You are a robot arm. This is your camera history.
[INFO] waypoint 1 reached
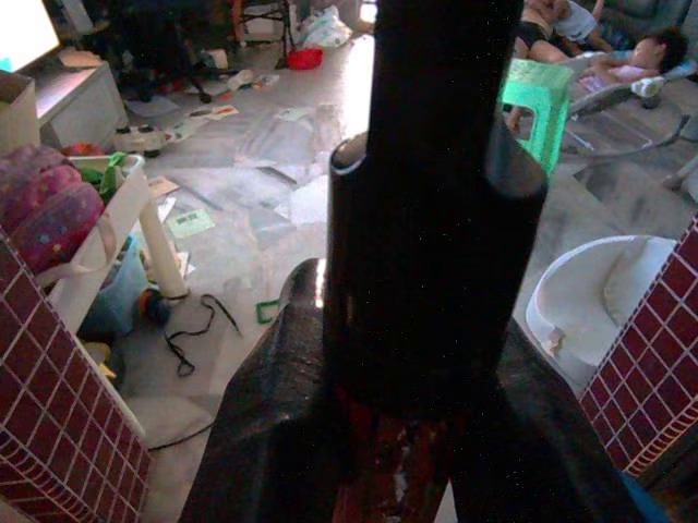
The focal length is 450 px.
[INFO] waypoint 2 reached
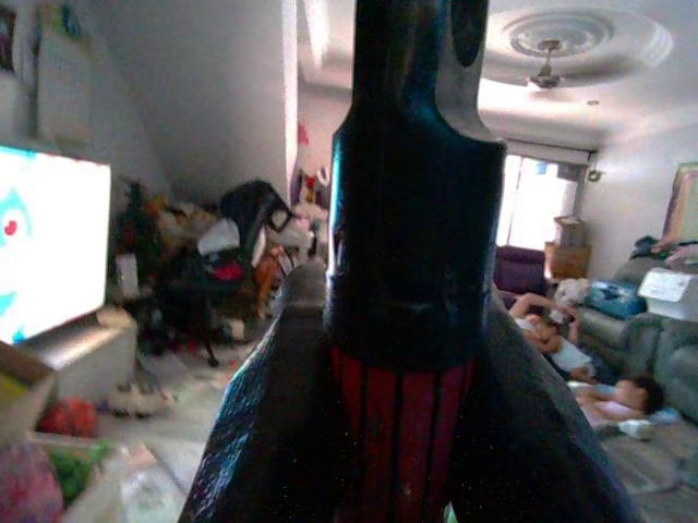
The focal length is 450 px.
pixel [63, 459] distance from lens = 0.928 meters
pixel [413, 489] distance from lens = 0.064 meters
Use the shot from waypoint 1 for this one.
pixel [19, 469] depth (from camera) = 0.510 meters
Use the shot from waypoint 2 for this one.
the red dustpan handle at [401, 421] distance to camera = 0.060 meters
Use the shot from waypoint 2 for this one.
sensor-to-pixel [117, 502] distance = 1.001 meters
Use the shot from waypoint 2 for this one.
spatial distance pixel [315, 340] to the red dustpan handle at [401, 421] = 0.017 meters
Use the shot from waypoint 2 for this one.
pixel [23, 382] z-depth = 0.911 meters
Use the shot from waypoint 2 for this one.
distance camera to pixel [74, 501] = 0.838 meters
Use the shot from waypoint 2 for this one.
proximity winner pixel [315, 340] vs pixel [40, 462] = pixel [315, 340]
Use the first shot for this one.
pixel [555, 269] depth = 1.052 meters
